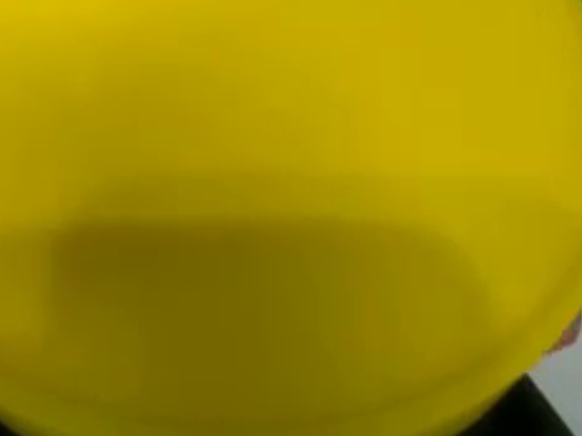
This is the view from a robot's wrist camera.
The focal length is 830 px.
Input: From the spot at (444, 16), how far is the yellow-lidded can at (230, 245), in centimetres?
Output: 2.5 centimetres
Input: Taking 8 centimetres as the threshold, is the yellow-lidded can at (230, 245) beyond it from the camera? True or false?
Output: false
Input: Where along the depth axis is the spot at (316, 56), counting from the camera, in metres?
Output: 0.064 metres
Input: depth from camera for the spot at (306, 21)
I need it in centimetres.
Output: 6.5 centimetres
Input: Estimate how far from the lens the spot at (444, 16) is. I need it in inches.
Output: 2.6 inches
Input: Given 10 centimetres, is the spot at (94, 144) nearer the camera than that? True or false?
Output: true
